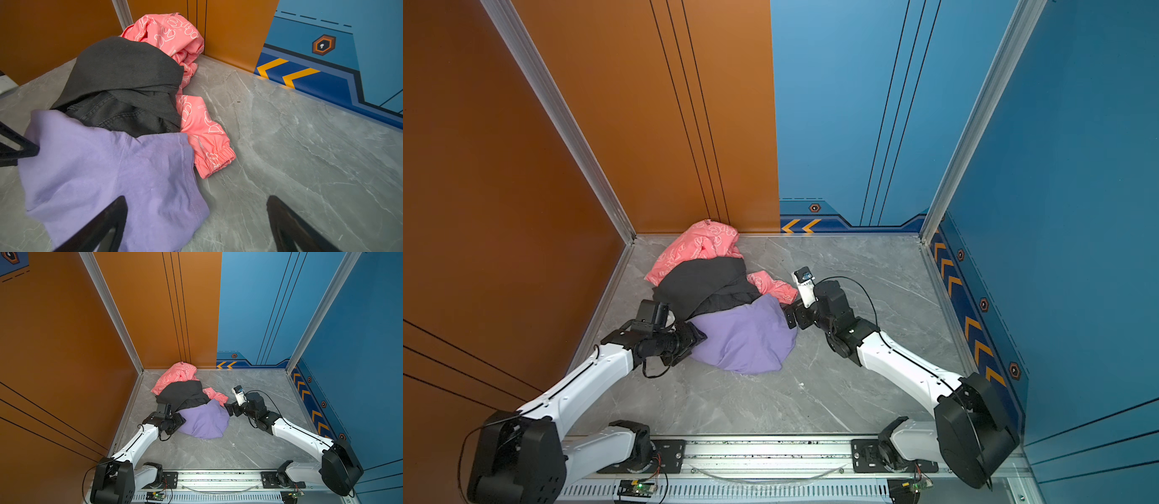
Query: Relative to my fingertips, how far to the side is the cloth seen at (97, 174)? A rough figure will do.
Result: left: 15 cm
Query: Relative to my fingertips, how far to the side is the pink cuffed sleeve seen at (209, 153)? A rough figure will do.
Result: right: 3 cm
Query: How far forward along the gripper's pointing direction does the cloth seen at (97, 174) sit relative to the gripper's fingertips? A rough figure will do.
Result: 10 cm
